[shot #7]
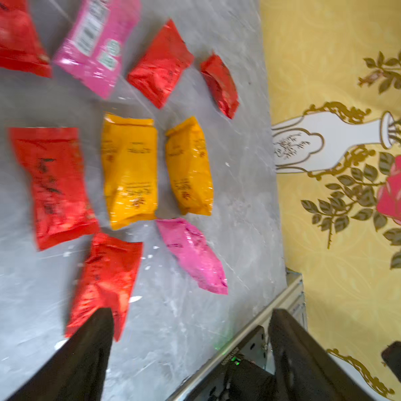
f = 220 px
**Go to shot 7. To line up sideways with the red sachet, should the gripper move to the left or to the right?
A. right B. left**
B. left

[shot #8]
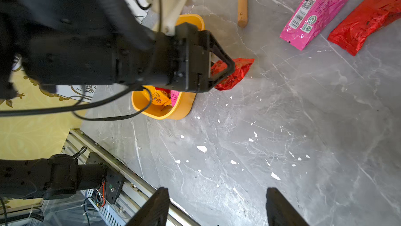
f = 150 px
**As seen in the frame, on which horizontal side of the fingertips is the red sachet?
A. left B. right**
B. right

